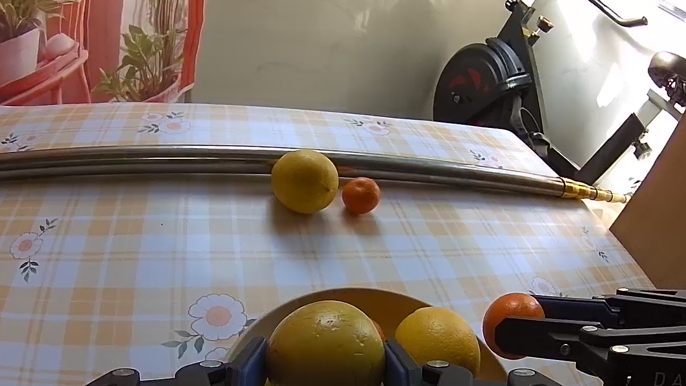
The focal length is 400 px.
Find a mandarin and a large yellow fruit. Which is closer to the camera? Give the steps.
Mandarin: pixel (361, 196), depth ≈ 36.2 cm
Large yellow fruit: pixel (324, 358), depth ≈ 12.6 cm
Comparison: 12.6 < 36.2
Closer: large yellow fruit
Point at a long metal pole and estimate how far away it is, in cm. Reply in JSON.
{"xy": [90, 156], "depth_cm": 32.0}
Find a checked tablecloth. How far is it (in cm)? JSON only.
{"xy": [118, 253], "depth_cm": 28.0}
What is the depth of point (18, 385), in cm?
18.5
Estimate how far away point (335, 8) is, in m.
1.250
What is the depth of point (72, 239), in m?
0.278
